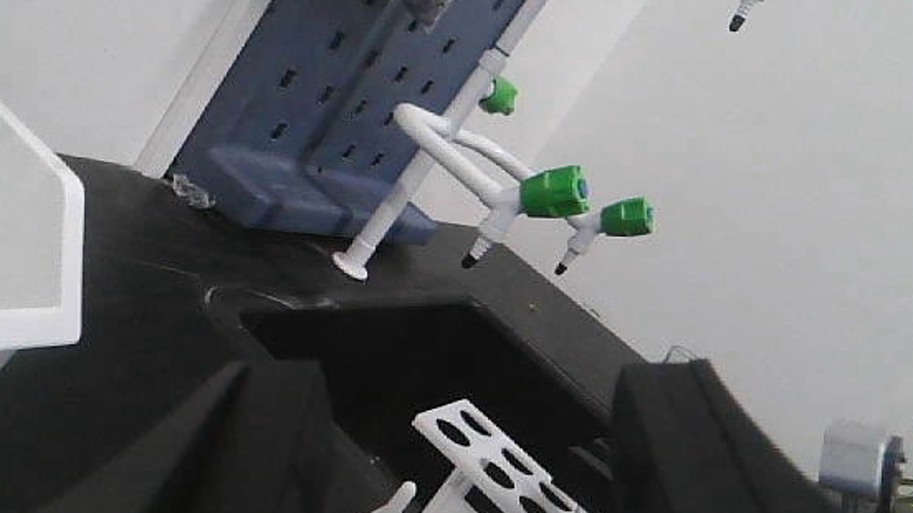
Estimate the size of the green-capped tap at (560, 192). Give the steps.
Real span ≈ 5.6 cm
Endpoints: (519, 199), (586, 188)
Apparent span = √((586 - 519)² + (199 - 188)²) = 68 px
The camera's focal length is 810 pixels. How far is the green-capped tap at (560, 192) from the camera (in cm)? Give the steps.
Depth = focal length × real span / apparent span = 810 × 5.6 / 68 = 66.7 cm
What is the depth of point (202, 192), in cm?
76.1
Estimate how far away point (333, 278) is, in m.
0.827
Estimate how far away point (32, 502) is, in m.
0.364
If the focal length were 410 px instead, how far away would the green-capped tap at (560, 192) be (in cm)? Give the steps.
Depth = focal length × real span / apparent span = 410 × 5.6 / 68 = 33.8 cm
